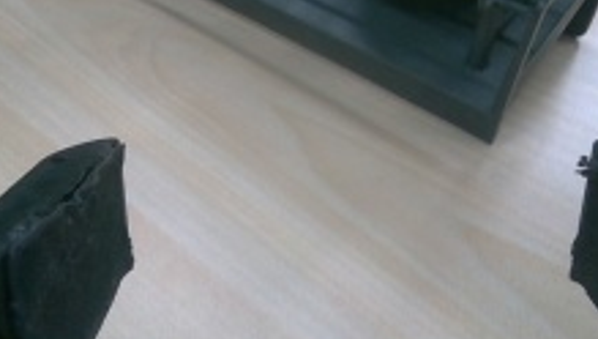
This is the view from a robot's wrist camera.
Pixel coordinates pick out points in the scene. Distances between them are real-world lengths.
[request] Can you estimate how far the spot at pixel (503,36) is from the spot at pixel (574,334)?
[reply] 115 millimeters.
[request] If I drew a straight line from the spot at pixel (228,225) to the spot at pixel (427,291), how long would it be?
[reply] 66 millimeters.
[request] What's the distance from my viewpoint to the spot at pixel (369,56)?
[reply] 239 millimeters.
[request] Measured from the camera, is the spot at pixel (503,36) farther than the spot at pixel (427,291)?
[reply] Yes.
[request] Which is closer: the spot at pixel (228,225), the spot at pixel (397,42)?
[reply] The spot at pixel (228,225).
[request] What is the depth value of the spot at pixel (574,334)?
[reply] 172 millimeters.
